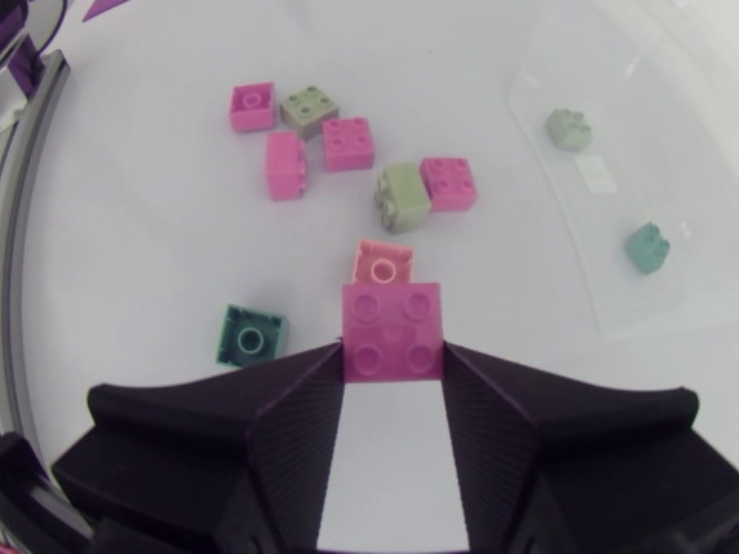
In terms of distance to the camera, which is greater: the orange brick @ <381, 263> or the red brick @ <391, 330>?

The orange brick

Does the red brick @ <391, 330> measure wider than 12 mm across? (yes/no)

Yes

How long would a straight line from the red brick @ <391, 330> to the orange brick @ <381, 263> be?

Approximately 92 mm

